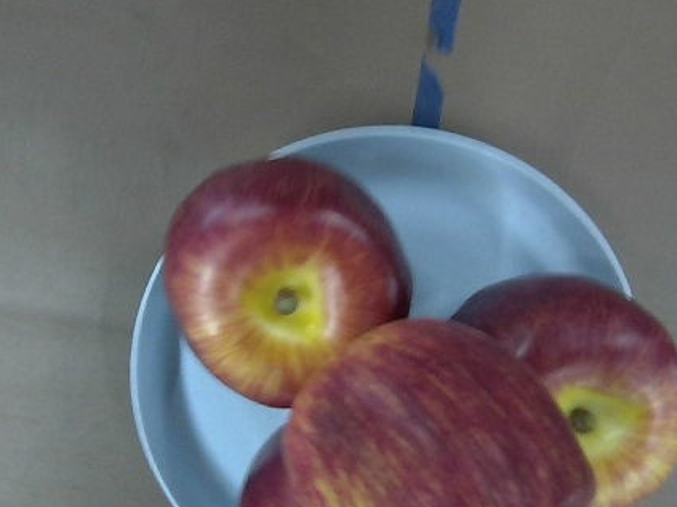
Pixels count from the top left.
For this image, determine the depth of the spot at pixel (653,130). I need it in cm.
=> 27 centimetres
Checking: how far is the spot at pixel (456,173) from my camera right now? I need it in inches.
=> 10 inches
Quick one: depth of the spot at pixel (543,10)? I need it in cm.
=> 26 centimetres
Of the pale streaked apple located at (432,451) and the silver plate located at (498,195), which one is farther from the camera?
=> The silver plate
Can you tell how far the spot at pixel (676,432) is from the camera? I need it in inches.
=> 9 inches
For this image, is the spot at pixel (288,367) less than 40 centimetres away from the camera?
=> Yes
